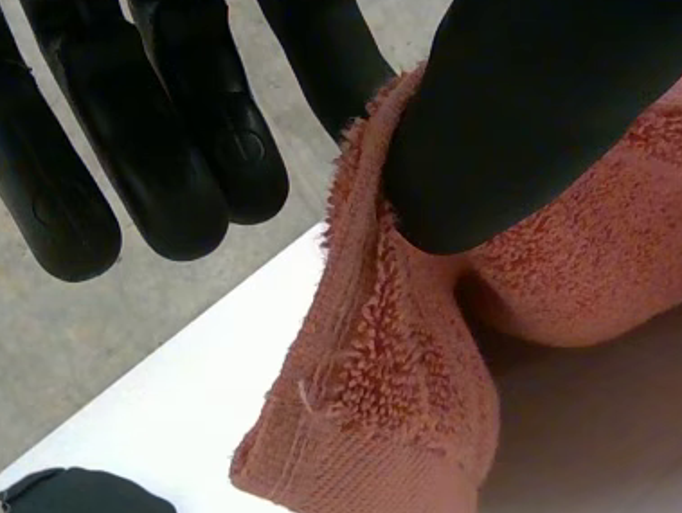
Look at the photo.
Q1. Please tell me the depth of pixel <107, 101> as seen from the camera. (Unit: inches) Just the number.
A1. 4.8

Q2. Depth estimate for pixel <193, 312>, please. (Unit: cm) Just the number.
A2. 74.0

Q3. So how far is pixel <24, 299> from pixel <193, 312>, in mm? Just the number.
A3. 172

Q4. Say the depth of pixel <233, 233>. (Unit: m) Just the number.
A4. 0.750

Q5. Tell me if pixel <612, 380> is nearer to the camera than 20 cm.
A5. no

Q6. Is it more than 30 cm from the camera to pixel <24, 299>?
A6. yes

